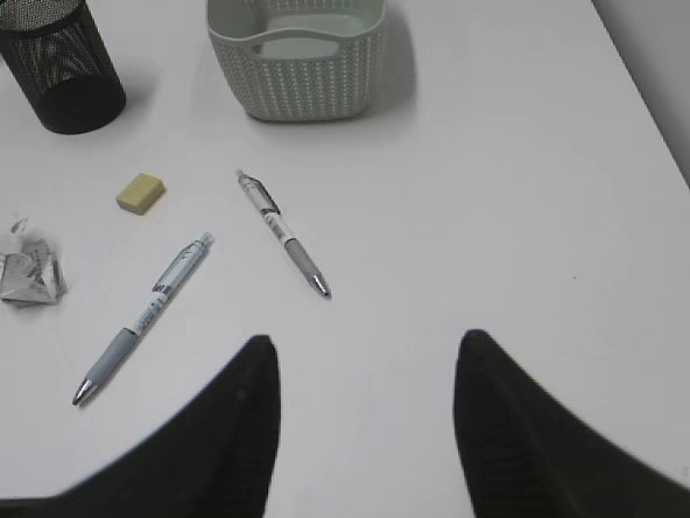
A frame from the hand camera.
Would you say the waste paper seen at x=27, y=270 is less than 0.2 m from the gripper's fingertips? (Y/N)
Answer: N.
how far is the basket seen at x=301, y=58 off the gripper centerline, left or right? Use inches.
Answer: Should be 1.8 in to the left.
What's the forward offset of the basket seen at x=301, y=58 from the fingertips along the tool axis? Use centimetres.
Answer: Something like 37.7 cm.
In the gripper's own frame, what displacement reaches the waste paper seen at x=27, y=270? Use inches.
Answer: The gripper should go 9.1 in to the left, 3.9 in down and 10.5 in forward.
